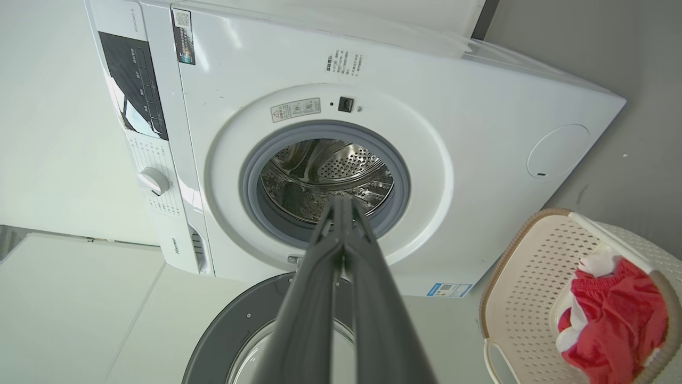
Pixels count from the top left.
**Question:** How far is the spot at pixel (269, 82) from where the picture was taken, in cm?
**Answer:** 37.6 centimeters

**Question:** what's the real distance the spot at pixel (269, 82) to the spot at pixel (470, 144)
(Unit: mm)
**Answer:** 339 millimeters

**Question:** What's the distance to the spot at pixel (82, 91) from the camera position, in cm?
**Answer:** 83.8 centimeters

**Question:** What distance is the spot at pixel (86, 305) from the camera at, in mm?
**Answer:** 1069 millimeters

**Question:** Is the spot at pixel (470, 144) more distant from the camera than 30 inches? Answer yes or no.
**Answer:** no

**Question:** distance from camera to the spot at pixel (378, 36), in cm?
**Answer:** 38.7 centimeters

